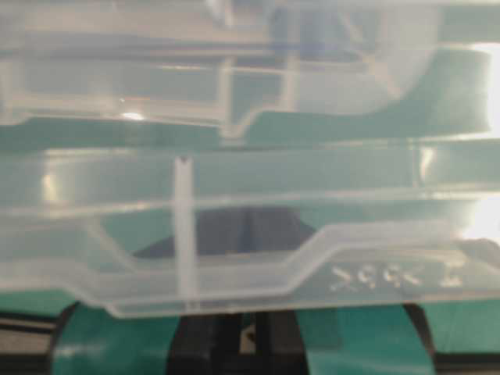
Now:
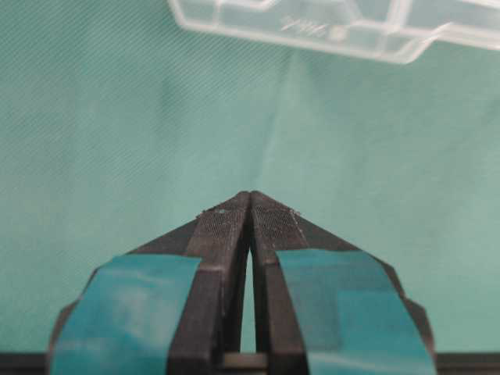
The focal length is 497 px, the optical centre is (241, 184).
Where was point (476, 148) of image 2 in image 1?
out of view
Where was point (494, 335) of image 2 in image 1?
out of view
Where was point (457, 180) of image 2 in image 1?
out of view
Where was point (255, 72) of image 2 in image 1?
out of view
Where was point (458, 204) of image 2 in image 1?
out of view
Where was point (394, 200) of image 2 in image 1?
out of view
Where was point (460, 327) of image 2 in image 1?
out of view
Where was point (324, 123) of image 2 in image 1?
out of view
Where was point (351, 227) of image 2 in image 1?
out of view
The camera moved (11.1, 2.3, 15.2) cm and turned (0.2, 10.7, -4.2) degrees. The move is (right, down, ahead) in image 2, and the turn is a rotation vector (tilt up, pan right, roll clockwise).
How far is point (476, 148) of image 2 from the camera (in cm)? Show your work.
Same point in image 1: out of view, so can't triangulate
Estimated depth ~ 22.8 cm
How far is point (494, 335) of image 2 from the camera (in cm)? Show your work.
Same point in image 1: out of view, so can't triangulate
Estimated depth ~ 27.8 cm
